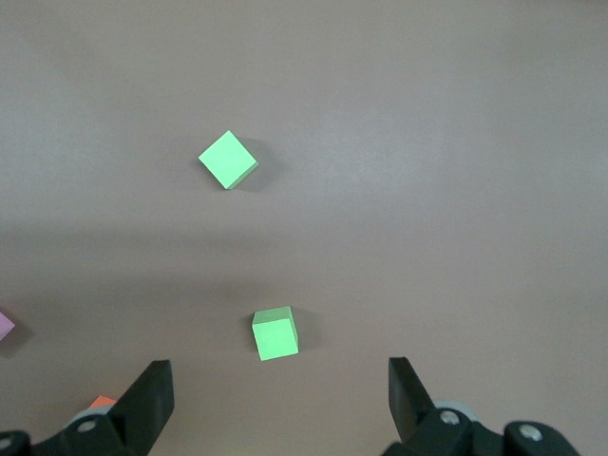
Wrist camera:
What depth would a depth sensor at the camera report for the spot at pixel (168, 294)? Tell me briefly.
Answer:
The camera is 0.614 m from the spot at pixel (168, 294).
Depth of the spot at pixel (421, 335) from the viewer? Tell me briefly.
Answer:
0.634 m, roughly.
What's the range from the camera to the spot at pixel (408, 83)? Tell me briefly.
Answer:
The depth is 0.585 m.
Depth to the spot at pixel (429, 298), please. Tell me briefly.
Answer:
The depth is 0.627 m.
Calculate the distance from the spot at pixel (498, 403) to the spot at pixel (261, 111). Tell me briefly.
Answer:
About 0.653 m, straight-line.
